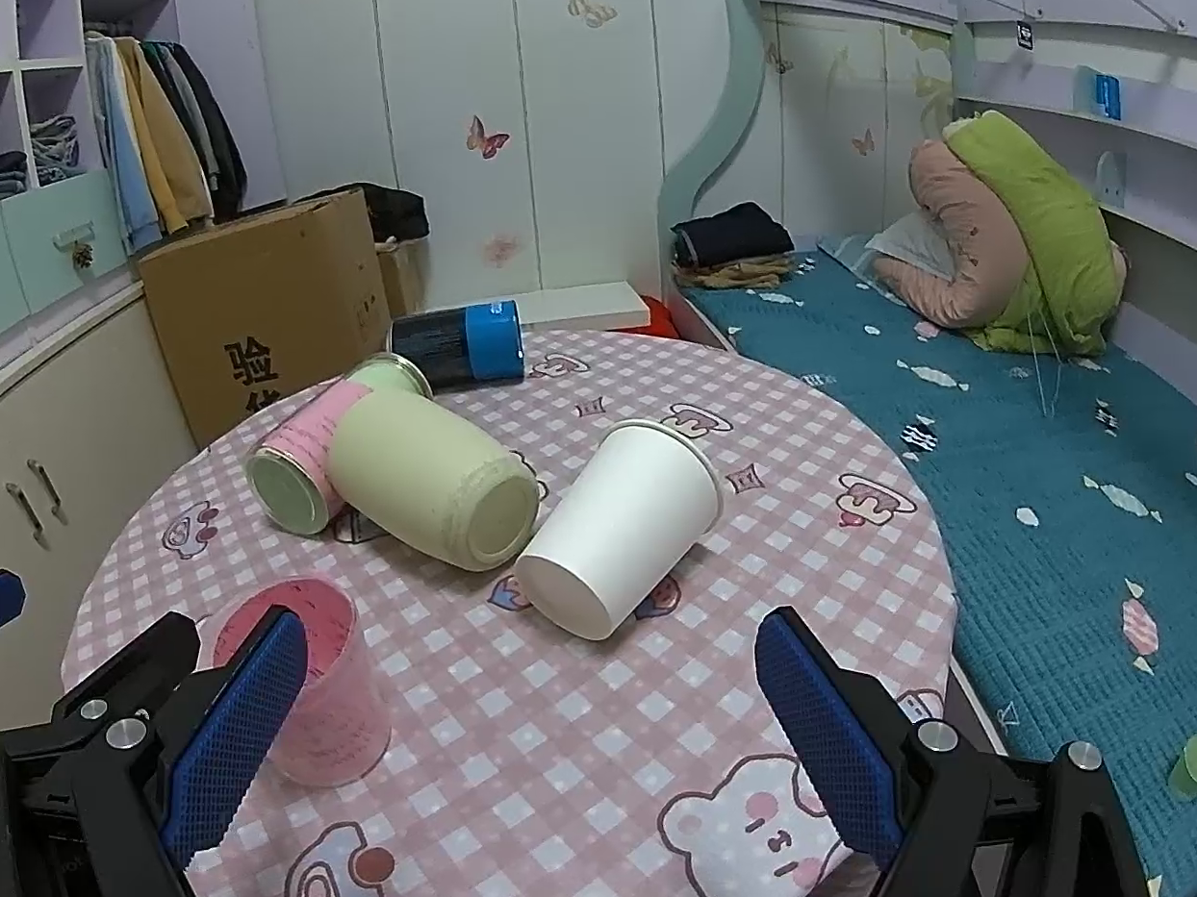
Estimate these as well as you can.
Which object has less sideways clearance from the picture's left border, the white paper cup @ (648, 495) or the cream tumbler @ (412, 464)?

The cream tumbler.

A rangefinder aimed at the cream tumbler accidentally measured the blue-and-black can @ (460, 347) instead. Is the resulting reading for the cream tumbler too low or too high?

Too high.

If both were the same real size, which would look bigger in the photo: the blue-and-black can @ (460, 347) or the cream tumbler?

The cream tumbler.

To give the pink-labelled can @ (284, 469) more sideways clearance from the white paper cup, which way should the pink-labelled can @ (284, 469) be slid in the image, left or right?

Left.

